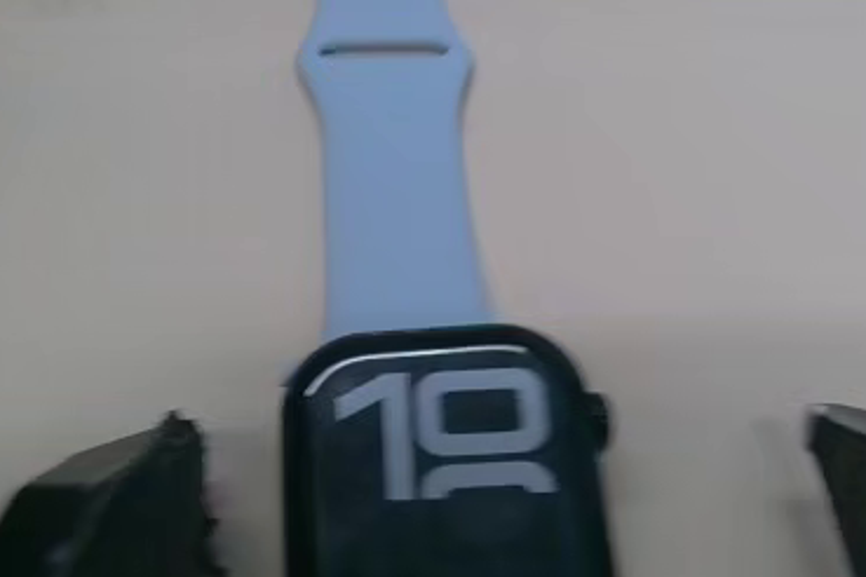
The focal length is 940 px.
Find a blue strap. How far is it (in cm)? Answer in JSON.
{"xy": [388, 66], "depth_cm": 13.9}
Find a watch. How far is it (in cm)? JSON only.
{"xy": [449, 566], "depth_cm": 9.1}
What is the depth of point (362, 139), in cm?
13.2
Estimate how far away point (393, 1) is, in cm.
14.5
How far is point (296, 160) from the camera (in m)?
0.131
